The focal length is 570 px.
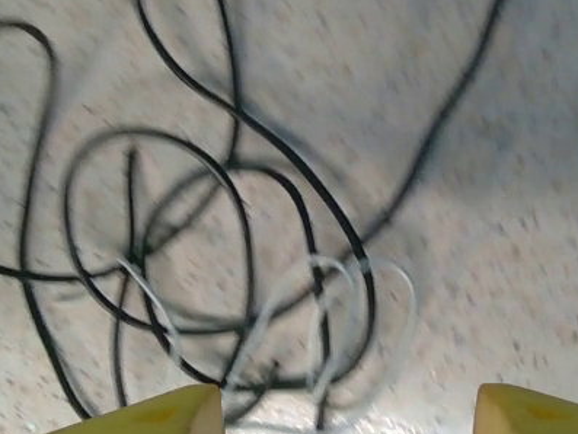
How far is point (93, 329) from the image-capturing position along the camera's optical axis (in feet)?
0.74

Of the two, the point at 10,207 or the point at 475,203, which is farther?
the point at 10,207

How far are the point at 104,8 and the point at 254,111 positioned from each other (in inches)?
2.86

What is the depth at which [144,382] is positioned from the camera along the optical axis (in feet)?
0.72

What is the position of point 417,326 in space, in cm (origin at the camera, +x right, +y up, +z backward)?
(4.2, -3.6, -18.5)

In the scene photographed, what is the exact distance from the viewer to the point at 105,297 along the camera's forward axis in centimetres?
22.1

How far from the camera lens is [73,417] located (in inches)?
9.11

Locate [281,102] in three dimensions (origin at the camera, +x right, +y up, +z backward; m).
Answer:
(-0.002, 0.039, -0.196)

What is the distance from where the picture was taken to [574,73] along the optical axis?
0.542 feet

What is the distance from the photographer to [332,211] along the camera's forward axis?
187mm

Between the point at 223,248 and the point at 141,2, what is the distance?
9.5cm

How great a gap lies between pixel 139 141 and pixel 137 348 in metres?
0.08

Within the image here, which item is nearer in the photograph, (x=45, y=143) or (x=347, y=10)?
(x=347, y=10)

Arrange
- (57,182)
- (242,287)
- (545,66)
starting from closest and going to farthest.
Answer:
(545,66) → (242,287) → (57,182)

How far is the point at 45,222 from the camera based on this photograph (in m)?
0.23

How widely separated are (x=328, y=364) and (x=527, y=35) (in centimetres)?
12.5

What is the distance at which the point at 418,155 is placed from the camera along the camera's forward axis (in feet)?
0.60

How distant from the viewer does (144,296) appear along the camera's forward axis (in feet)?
0.71

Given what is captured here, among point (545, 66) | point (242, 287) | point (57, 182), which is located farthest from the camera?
point (57, 182)

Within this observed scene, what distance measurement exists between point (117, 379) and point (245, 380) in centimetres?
5.2

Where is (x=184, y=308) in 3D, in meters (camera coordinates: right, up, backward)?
(-0.038, -0.033, -0.213)

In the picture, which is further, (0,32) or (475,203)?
(0,32)

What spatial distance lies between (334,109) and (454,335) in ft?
0.28
